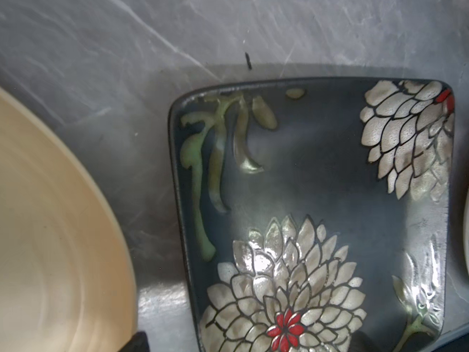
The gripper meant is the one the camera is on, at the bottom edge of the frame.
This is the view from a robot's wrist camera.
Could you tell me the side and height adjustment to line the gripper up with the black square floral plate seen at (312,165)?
Shift it 4.1 centimeters right and 4.4 centimeters up.

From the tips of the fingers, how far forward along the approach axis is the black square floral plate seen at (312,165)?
8.4 centimeters ahead.

